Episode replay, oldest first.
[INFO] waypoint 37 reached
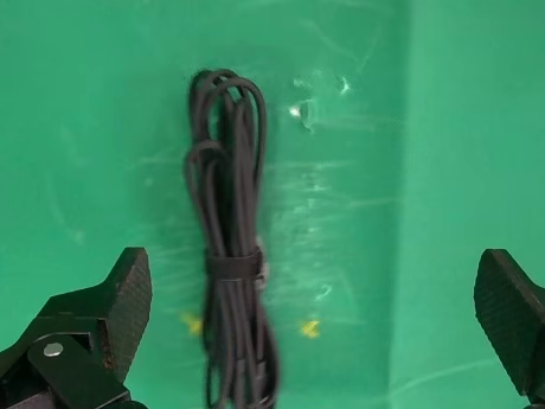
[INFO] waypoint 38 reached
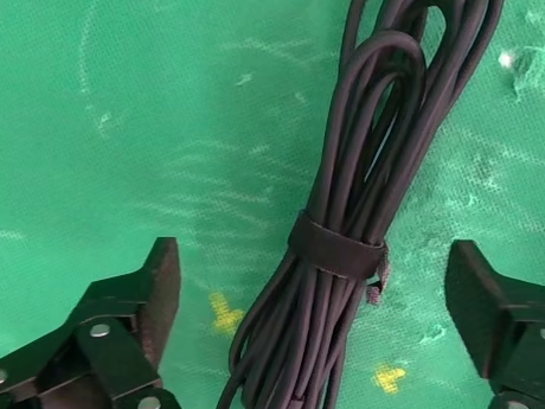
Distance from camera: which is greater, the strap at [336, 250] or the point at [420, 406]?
the point at [420, 406]
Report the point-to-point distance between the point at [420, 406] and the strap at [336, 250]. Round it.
8 cm
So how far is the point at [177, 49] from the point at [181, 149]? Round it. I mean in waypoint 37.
5 cm
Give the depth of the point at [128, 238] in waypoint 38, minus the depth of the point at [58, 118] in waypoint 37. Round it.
-10 cm
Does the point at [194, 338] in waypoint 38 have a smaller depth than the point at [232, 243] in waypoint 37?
yes
